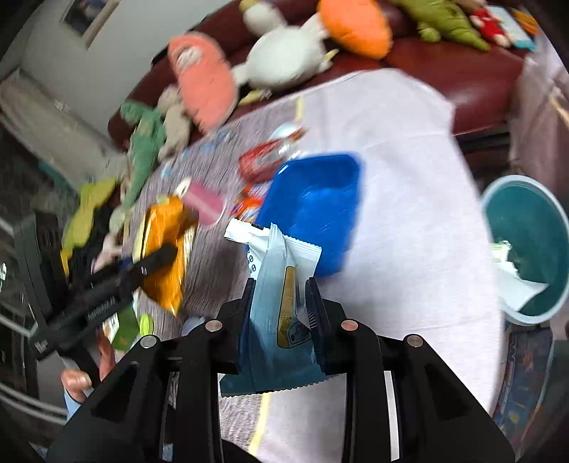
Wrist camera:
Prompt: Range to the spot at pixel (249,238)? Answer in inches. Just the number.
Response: 6.2

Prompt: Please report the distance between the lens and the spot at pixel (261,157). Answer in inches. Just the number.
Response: 13.1

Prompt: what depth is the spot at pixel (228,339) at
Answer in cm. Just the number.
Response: 7.2

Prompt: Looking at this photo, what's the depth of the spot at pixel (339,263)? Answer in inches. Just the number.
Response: 9.6

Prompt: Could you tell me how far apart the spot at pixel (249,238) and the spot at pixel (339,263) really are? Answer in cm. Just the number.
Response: 12.8

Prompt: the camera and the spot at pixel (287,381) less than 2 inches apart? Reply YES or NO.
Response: NO.

